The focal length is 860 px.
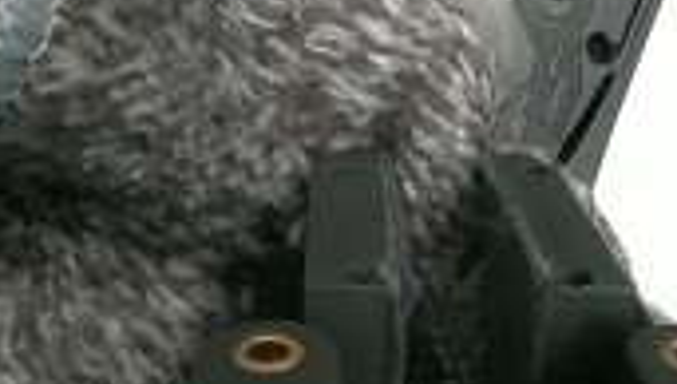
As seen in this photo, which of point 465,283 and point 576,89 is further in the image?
point 576,89

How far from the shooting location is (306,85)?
99 mm

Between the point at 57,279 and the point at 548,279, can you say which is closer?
the point at 548,279

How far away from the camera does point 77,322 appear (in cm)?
9.6

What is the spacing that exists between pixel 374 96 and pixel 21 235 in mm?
43

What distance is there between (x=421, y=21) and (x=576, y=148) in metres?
0.041

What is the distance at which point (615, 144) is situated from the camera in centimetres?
16.1

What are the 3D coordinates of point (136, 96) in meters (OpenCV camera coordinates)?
(-0.021, -0.010, 0.091)

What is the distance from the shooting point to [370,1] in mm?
102

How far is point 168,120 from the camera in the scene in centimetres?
9.3

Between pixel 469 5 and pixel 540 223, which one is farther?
pixel 469 5

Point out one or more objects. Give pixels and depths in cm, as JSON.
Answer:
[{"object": "fuzzy grey cloth", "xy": [5, 279], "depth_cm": 9.7}]

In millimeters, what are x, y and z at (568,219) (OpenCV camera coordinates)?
(23, 3, 85)

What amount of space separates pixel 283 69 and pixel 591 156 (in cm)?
6.1

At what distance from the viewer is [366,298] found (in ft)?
0.241

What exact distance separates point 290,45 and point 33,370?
0.046m

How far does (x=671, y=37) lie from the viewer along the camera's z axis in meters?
0.170

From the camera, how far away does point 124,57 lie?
0.090 metres
